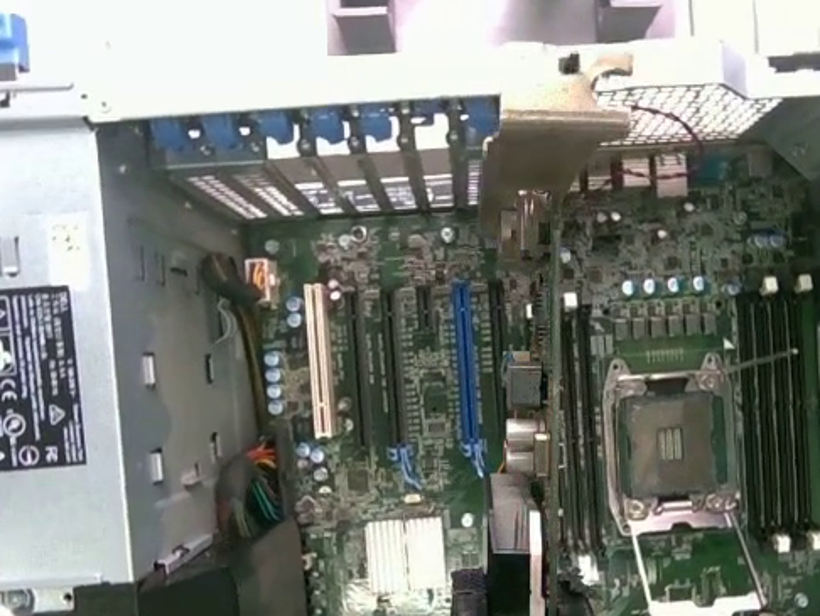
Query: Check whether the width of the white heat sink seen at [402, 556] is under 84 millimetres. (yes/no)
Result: yes
